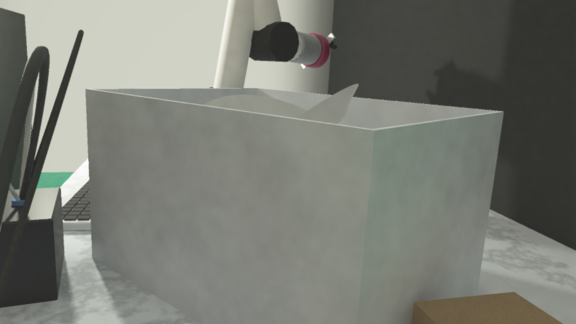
Question: Does the camera see the surface at (x=335, y=200) from a shorter distance than the surface at (x=117, y=163)?
(1) Yes (2) No
Answer: 1

Question: Order the surface at (x=329, y=184) and the surface at (x=337, y=71) by distance to the camera: which is closest?
(1) the surface at (x=337, y=71) (2) the surface at (x=329, y=184)
Answer: 2

Question: What is the range offset of the surface at (x=21, y=292) behind the surface at (x=356, y=299)?
(1) 21.8 cm (2) 14.2 cm
Answer: 2

Question: distance from the surface at (x=117, y=163) to the surface at (x=21, y=292)?
(1) 16.5 cm (2) 4.3 cm (3) 10.5 cm (4) 6.7 cm
Answer: 1

Question: I'd like to know the distance between the surface at (x=335, y=200) and the surface at (x=329, y=184).
(1) 1.3 cm (2) 2.7 cm (3) 5.7 cm
Answer: 1

Question: So how far is the surface at (x=356, y=299) from the surface at (x=337, y=71)?
(1) 451.7 cm (2) 264.9 cm (3) 155.3 cm (4) 770.3 cm
Answer: 3

